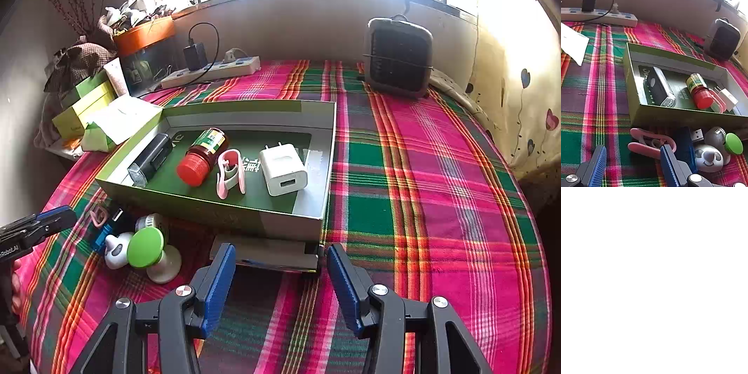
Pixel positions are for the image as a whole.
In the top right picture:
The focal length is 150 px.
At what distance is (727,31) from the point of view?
0.447 metres

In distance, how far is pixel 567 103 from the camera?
0.164m

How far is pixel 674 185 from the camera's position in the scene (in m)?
0.073

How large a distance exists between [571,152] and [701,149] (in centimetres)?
14.3

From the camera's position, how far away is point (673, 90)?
255 millimetres

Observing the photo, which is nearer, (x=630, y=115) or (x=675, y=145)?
(x=675, y=145)

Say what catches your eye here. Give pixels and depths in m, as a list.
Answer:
- power strip [594, 14]: 0.380 m
- red-capped bottle [698, 91]: 0.237 m
- blue USB stick [685, 147]: 0.156 m
- small grey heater [722, 38]: 0.463 m
- open green box [695, 118]: 0.187 m
- pink clip [650, 144]: 0.152 m

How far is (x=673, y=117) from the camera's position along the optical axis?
177 millimetres

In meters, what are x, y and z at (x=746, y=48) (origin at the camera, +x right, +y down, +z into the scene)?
(0.484, -0.243, 0.671)

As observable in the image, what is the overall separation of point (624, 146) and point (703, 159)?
8.7 cm

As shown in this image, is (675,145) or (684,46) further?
(684,46)

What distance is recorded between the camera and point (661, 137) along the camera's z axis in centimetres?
15.8

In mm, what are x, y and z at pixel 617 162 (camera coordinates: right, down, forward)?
(-35, 68, 136)

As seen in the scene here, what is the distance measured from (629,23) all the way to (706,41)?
260 mm

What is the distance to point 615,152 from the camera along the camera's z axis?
0.144 meters

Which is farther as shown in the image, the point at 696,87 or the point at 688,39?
the point at 688,39

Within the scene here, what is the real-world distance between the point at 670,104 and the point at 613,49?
171mm

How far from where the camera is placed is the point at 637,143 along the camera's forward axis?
0.467 ft
